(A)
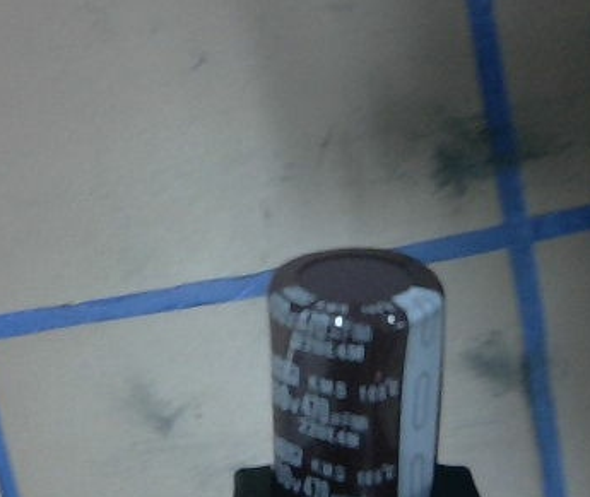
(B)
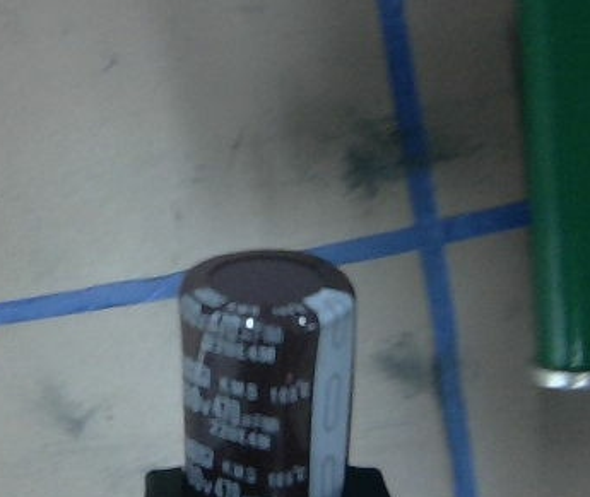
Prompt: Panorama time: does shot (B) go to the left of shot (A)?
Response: no

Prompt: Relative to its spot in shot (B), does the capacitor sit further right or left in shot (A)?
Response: right

